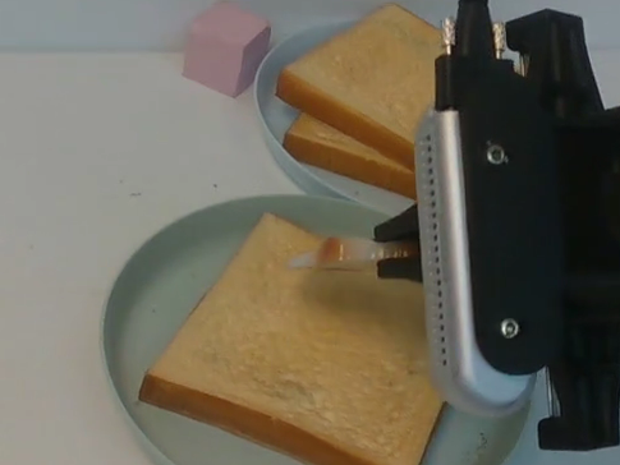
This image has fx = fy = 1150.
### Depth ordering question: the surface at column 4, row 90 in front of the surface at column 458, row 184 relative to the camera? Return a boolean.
False

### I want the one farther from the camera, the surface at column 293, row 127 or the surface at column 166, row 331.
The surface at column 293, row 127

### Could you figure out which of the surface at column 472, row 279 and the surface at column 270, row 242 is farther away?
The surface at column 270, row 242

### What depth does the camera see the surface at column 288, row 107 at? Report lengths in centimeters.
63.5 centimetres

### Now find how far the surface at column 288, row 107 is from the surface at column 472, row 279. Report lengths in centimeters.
34.4 centimetres

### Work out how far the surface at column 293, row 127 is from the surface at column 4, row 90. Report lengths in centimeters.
15.8 centimetres

